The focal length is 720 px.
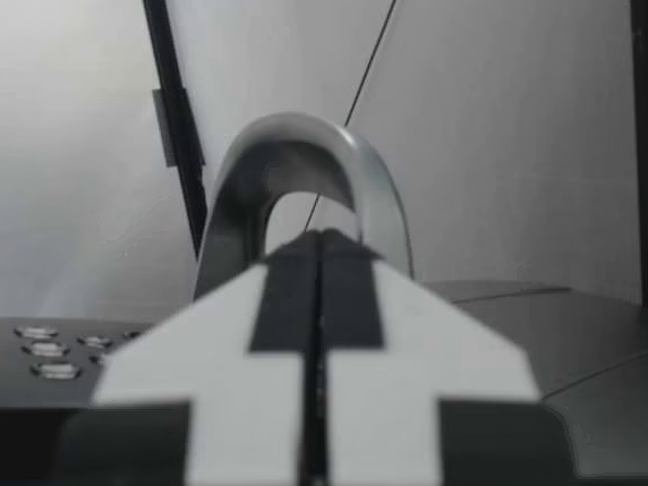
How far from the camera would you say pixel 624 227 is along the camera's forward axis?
0.324 m

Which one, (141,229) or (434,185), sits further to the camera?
(141,229)

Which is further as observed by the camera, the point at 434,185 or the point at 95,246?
the point at 95,246

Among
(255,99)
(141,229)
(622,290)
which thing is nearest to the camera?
(622,290)

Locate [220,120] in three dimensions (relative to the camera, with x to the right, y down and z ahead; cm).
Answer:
(-9.1, -10.8, 63.8)

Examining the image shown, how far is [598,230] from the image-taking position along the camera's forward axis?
337 millimetres

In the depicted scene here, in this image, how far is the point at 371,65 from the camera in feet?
1.467

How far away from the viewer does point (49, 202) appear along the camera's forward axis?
29.92 inches

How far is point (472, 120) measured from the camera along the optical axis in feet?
1.267

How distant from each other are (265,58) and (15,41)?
1.036ft

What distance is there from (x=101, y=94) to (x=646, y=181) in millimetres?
586

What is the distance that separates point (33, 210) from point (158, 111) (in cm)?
18.2

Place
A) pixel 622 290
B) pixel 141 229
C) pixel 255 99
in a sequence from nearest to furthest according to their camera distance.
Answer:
pixel 622 290 < pixel 255 99 < pixel 141 229

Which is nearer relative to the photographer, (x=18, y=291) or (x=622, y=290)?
(x=622, y=290)

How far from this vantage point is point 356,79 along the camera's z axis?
46.3 cm

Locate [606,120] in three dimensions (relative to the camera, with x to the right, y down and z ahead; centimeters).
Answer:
(12.4, -5.4, 31.9)

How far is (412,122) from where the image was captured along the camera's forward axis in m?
0.427

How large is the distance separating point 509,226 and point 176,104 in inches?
15.79

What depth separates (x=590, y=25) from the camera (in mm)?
314

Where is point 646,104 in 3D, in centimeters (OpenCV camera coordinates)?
(12.3, -5.3, 27.8)

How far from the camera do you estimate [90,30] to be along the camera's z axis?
0.718 m

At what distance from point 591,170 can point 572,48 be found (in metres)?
0.056

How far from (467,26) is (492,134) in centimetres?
5.7
